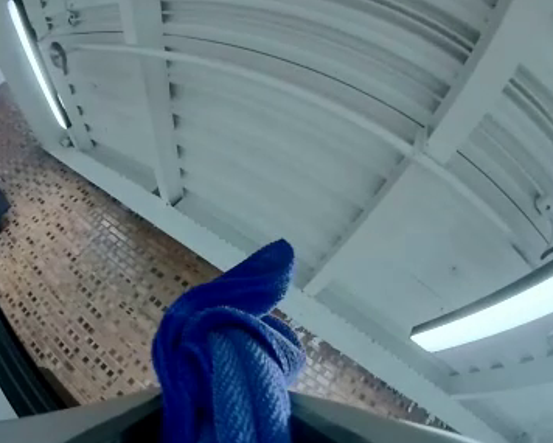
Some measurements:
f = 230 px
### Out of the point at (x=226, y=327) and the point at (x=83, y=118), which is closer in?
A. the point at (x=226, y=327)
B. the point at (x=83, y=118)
A.

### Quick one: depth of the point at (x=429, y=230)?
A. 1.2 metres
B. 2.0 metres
A.

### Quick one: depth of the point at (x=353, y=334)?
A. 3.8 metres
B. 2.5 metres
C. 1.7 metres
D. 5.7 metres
C.

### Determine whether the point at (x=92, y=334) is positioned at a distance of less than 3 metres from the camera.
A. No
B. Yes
B.

